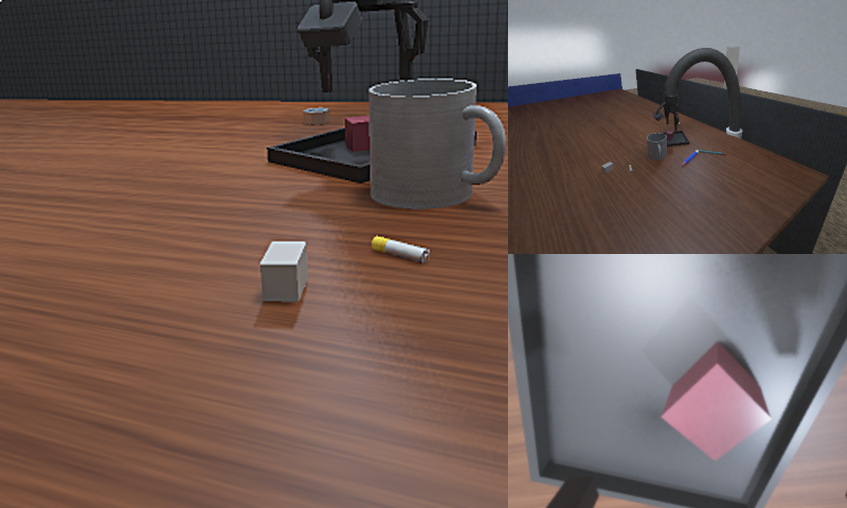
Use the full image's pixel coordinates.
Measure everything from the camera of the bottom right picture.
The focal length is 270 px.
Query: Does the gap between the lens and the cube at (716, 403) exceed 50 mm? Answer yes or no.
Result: Yes.
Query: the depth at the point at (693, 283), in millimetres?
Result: 123 mm.
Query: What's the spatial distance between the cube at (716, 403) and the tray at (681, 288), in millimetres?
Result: 53 mm.
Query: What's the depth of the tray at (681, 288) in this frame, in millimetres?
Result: 124 mm.
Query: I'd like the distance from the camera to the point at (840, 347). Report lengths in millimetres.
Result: 111 mm.
